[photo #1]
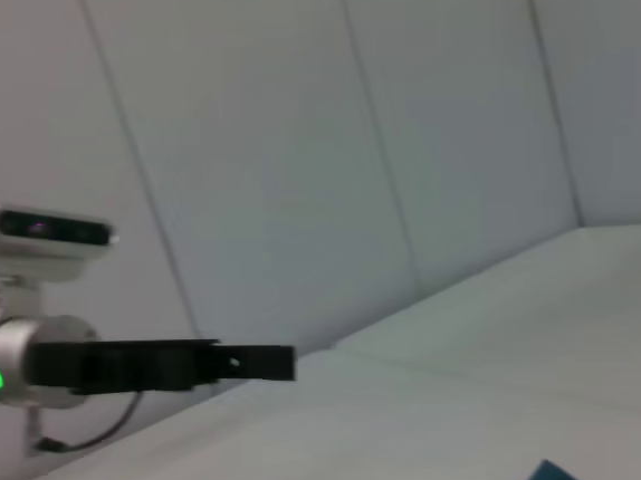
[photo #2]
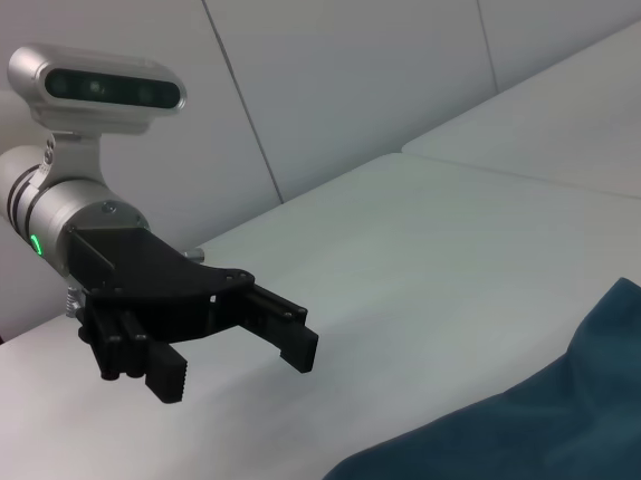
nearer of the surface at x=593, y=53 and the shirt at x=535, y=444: shirt at x=535, y=444
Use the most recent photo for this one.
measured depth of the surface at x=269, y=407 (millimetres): 501
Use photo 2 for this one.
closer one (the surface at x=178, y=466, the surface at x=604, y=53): surface at x=178, y=466
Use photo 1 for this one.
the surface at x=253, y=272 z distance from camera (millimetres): 957
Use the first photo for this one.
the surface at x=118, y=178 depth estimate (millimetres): 867
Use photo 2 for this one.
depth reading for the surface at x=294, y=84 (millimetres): 902
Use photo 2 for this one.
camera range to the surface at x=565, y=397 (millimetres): 395
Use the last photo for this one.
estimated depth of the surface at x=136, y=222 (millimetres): 422
